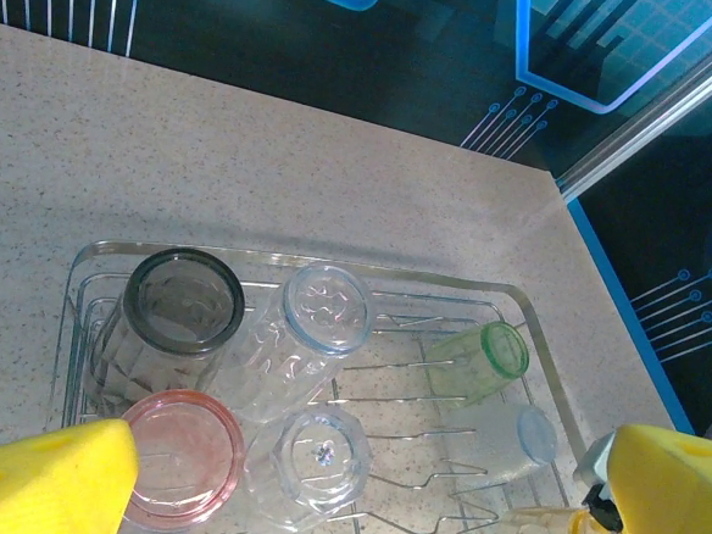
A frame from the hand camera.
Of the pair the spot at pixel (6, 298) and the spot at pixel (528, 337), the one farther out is the spot at pixel (528, 337).
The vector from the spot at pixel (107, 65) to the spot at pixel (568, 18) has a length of 566 mm.
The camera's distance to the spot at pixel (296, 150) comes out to 592 mm.
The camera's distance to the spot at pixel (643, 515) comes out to 81 mm.
